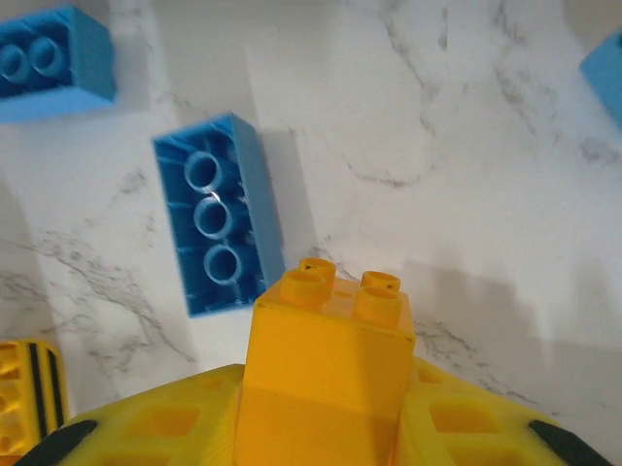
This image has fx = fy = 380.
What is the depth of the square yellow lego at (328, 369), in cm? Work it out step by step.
Actual span ~ 3.1 cm
Edges: (247, 357), (406, 381)
Span in the image = sqrt((406 - 247)**2 + (381 - 357)**2) = 161 px
Depth = focal length * actual span / span in the image = 380 * 3.1 / 161 = 7.3 cm
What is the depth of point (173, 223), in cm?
13.1
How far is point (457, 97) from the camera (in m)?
0.128
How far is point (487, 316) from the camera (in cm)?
12.8
